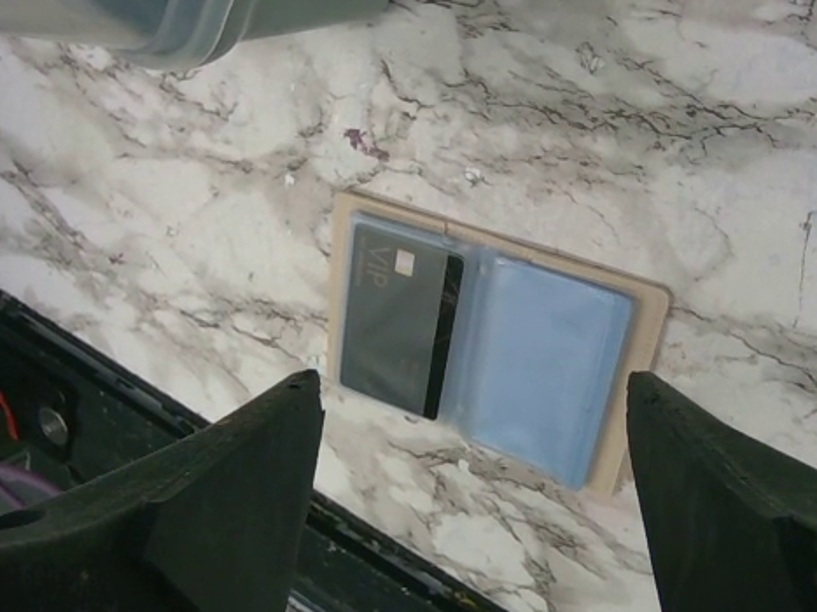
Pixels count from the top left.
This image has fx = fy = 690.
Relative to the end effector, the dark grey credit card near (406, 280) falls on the left.
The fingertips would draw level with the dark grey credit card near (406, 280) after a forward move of 12.1 cm.
